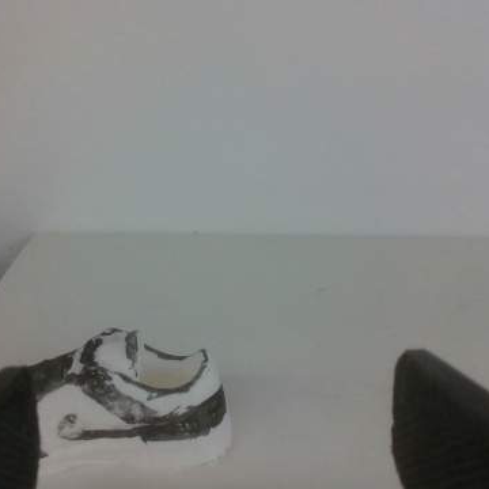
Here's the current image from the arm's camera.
the shoe seen at (x=133, y=412) lateral side relative to the gripper: Left.
Wrist camera up/down from the gripper's centerline toward the shoe seen at (x=133, y=412): Down.
the shoe seen at (x=133, y=412) approach depth from the fingertips: 7.7 in.
